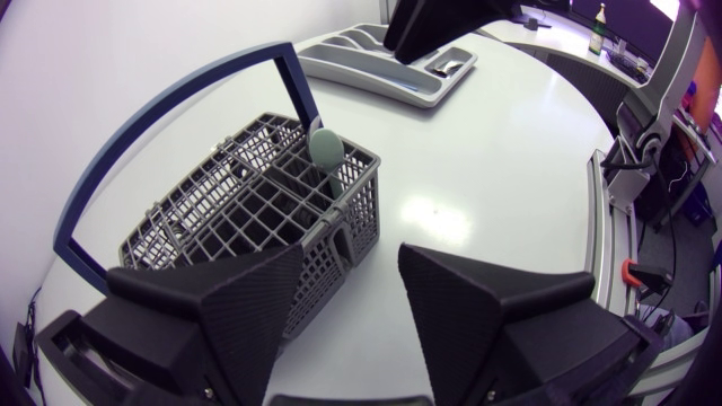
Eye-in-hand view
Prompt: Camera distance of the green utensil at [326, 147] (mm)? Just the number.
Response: 176

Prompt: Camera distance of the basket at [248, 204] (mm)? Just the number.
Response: 181

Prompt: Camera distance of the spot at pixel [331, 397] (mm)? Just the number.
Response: 175

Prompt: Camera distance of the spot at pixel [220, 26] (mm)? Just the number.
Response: 558

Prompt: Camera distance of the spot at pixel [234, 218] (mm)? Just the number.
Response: 173

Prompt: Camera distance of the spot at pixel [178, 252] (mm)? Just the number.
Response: 154

